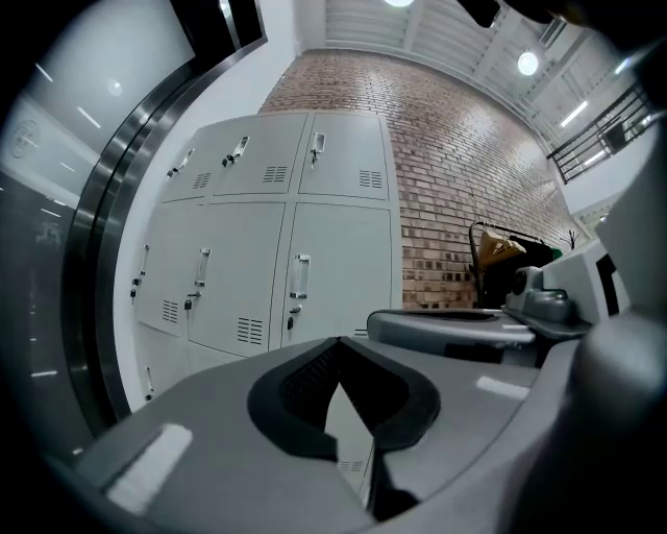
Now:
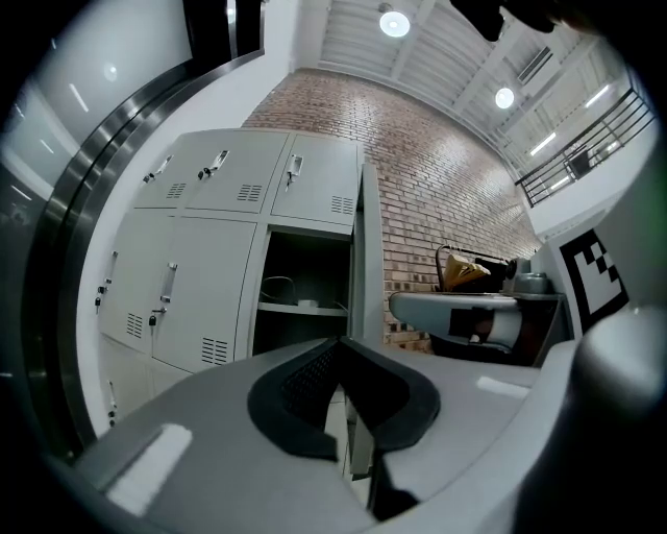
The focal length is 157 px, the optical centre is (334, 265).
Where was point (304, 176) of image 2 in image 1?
[329, 153]
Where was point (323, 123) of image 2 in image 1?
[340, 101]
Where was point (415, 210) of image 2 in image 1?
[445, 184]
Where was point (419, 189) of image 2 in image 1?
[448, 162]
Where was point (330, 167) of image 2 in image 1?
[355, 142]
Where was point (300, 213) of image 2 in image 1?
[328, 189]
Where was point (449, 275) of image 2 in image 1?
[483, 254]
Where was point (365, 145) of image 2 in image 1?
[386, 119]
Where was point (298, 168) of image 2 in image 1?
[321, 145]
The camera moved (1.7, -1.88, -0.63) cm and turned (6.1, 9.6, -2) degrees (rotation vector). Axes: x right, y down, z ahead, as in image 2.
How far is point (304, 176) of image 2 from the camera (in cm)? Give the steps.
Match in image 1: (329, 153)
Lens distortion: too large to triangulate
Depth: about 47.8 cm
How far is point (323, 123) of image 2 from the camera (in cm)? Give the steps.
Match in image 1: (340, 101)
Lens distortion: too large to triangulate
Depth: about 121.3 cm
